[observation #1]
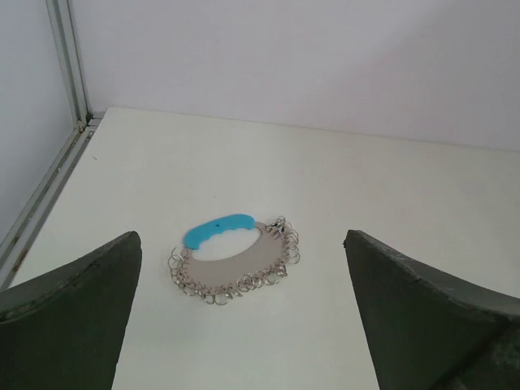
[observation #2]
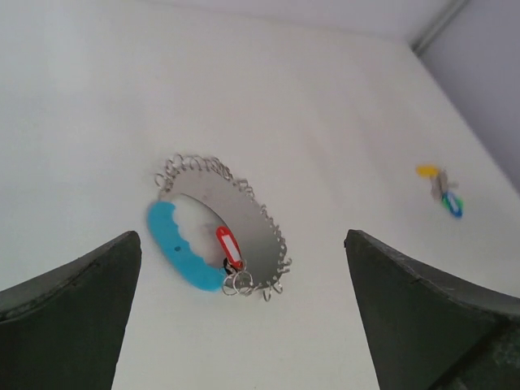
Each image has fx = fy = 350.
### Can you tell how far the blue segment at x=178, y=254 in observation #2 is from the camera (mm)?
353

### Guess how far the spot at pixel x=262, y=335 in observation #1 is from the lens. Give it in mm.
417

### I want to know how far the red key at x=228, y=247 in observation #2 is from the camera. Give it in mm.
375

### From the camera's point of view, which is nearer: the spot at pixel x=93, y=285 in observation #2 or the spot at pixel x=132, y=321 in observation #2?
spot at pixel x=93, y=285 in observation #2

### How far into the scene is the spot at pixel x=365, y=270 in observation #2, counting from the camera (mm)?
128

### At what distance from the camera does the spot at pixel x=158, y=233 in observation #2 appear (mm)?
359

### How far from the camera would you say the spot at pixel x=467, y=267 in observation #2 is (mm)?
530

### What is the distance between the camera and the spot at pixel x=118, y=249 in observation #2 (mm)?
121

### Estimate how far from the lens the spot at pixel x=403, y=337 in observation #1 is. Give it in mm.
98

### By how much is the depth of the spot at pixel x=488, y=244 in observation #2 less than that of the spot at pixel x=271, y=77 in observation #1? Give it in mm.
125

